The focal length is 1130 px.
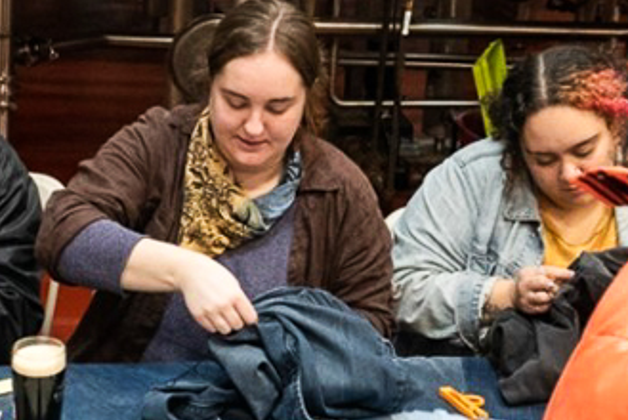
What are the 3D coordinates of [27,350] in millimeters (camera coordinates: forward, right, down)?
(1672, -430, 212)

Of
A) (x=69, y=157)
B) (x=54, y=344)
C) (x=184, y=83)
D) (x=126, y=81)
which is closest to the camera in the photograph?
(x=54, y=344)

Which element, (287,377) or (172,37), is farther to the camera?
(172,37)

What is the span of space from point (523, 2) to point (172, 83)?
288 cm

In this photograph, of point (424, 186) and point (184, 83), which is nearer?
point (424, 186)

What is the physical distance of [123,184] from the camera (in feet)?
7.55

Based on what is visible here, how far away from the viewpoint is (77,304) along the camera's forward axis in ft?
14.5

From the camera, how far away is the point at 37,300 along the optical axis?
2.44m

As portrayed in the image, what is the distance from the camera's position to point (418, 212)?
2.59 meters

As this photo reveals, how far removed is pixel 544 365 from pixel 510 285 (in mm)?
322

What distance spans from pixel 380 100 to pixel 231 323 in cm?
347

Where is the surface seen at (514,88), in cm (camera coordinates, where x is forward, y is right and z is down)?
(253, 43, -27)

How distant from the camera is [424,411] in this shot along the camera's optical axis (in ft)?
6.55

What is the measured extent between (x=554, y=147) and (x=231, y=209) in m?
0.69

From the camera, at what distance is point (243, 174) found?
90.9 inches

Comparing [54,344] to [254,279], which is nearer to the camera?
[54,344]

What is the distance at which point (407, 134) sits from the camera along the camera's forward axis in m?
6.10

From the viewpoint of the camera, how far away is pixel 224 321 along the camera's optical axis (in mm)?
1887

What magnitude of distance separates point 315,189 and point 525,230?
0.50m

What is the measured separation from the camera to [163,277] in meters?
2.02

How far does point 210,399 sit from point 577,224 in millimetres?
1049

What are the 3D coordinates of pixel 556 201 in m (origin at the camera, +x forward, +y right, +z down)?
(2.53, 0.52, -0.02)

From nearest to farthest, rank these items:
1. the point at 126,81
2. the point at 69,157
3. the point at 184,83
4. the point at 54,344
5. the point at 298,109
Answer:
the point at 54,344 < the point at 298,109 < the point at 184,83 < the point at 69,157 < the point at 126,81
